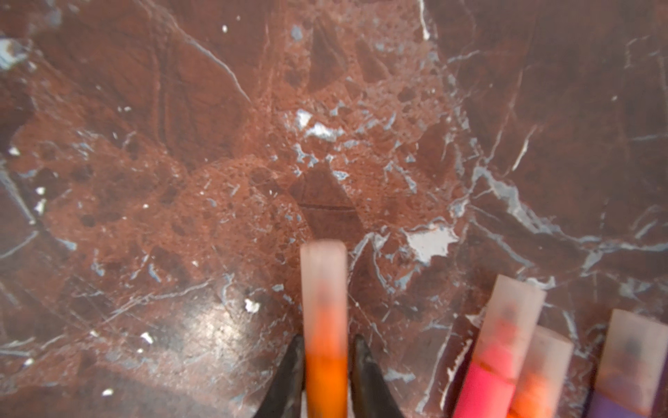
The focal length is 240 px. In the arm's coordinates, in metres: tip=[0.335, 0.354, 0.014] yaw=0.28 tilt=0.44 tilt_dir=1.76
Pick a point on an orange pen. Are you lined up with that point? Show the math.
Orange pen: pixel (332, 389)
Spot straight below the gripper: (322, 345)
Gap right in the picture ≈ 0.002 m
Gap up in the picture ≈ -0.003 m
Picture right, in the arm's axes = (cos(yaw), sin(yaw)) = (cos(0.28), sin(0.28)) = (0.961, 0.276)
Picture up, in the arm's axes = (-sin(yaw), cos(yaw)) = (-0.276, 0.961)
Move = gap right * picture right + gap up * picture up = 0.002 * (0.961, 0.276) + (-0.003) * (-0.276, 0.961) = (0.003, -0.002) m
Goal = tip + move = (0.335, 0.354) + (0.003, -0.002) = (0.338, 0.352) m
Distance to move = sqrt(0.003^2 + (-0.002)^2) = 0.004 m
Lined up (within 0.02 m)? 0.004 < 0.02, so yes
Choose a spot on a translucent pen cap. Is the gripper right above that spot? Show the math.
Translucent pen cap: pixel (516, 301)
Spot straight below the gripper: (322, 345)
Gap right in the picture ≈ 0.075 m
Gap up in the picture ≈ 0.017 m
Picture right, in the arm's axes = (cos(yaw), sin(yaw)) = (cos(0.28), sin(0.28)) = (0.961, 0.276)
Picture up, in the arm's axes = (-sin(yaw), cos(yaw)) = (-0.276, 0.961)
Move = gap right * picture right + gap up * picture up = 0.075 * (0.961, 0.276) + 0.017 * (-0.276, 0.961) = (0.067, 0.037) m
Goal = tip + move = (0.335, 0.354) + (0.067, 0.037) = (0.402, 0.391) m
Distance to move = sqrt(0.067^2 + 0.037^2) = 0.077 m
Lined up (within 0.02 m)? 0.077 >= 0.02, so no
